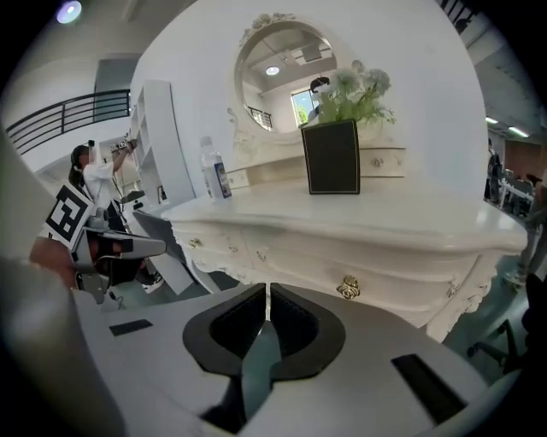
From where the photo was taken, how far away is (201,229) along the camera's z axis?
319 mm

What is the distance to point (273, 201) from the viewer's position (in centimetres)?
25.4

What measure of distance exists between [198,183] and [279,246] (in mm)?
1020

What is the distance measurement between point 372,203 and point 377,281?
10.6 centimetres

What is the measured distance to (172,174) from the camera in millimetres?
896

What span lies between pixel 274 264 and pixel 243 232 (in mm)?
86

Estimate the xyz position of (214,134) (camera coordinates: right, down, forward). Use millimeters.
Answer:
(-332, -507, 667)

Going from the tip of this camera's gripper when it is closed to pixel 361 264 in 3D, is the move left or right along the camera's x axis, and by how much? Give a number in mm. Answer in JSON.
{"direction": "right", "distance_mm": 116}

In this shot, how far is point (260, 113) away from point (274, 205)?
0.544 meters

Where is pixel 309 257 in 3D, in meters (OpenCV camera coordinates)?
(0.058, 0.057, 0.179)

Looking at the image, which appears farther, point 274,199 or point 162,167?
point 162,167

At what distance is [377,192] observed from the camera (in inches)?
7.55

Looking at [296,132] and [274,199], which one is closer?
[274,199]

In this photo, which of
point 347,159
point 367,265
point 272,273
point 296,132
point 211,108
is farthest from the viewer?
point 211,108

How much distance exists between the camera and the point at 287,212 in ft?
0.611

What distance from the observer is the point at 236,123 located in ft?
1.805

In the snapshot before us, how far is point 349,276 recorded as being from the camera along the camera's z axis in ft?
0.484

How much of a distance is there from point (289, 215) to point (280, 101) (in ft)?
1.864

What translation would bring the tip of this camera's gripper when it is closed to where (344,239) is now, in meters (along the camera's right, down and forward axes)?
(0.090, -0.029, 0.026)

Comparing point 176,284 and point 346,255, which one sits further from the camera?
point 176,284

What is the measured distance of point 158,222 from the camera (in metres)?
0.526

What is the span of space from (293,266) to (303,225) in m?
0.091

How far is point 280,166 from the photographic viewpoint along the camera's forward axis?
50.5 centimetres

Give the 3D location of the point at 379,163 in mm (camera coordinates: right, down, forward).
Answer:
(301, -151, 276)

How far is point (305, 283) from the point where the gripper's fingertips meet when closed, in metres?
0.141

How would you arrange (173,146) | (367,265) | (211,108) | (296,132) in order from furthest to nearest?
(173,146) > (211,108) > (296,132) > (367,265)

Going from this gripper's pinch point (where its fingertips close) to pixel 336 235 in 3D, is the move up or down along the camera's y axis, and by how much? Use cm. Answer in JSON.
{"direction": "up", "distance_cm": 3.3}
